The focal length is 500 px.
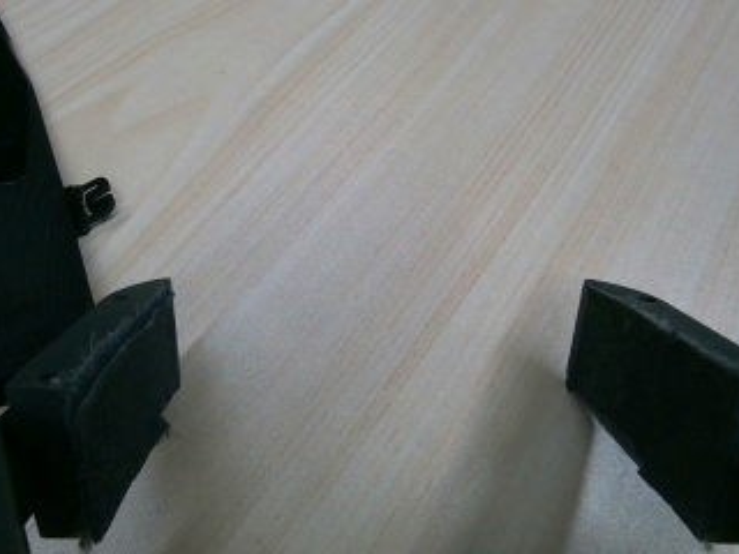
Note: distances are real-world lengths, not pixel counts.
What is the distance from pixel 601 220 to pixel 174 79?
12.2cm

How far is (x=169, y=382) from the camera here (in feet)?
0.278

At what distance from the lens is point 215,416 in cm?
9.9

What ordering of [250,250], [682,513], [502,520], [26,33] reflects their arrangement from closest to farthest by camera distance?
[682,513]
[502,520]
[250,250]
[26,33]

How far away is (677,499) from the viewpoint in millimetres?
73

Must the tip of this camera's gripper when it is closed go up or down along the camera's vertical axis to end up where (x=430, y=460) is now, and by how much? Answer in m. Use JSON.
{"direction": "down", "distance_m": 0.029}

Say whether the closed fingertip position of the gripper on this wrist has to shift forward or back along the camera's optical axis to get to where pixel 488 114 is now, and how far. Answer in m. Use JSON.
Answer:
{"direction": "forward", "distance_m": 0.029}

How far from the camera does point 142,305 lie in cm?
7.5

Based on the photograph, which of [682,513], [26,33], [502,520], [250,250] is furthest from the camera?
[26,33]

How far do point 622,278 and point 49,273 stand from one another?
131mm

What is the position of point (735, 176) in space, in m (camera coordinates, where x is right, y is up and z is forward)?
(0.095, 0.026, 0.138)

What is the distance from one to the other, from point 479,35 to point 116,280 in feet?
0.421

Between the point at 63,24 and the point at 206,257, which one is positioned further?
the point at 63,24

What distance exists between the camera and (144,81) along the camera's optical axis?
0.458 ft

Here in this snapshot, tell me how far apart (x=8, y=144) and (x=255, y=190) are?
0.214 feet

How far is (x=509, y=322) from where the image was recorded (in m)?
0.114

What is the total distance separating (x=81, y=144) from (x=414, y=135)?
0.294 feet

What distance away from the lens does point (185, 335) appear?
0.348 feet

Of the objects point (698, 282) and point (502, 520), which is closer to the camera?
point (502, 520)

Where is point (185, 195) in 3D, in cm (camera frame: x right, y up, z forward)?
(-4.6, 2.1, 12.2)

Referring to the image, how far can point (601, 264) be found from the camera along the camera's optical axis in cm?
12.2

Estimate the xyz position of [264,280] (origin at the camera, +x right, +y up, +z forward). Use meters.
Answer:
(-0.024, -0.001, 0.113)

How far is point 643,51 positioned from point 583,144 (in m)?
0.046

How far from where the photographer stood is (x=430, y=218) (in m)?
0.125

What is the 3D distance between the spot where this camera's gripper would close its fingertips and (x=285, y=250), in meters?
0.025

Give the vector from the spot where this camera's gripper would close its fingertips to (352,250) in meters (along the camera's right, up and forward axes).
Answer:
(-0.005, 0.013, 0.006)

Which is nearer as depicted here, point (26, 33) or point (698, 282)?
point (698, 282)
